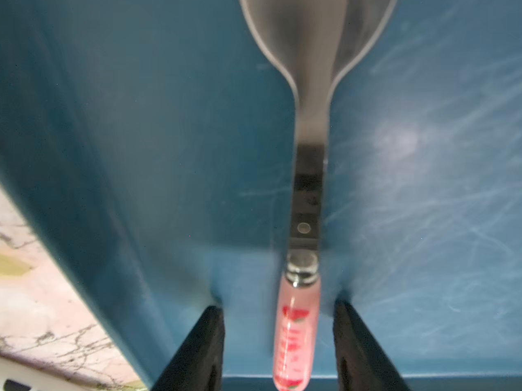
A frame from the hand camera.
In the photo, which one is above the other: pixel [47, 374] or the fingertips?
The fingertips.
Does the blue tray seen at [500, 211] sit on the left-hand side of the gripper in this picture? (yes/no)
No.
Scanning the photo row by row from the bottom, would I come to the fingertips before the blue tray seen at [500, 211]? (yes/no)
Yes.
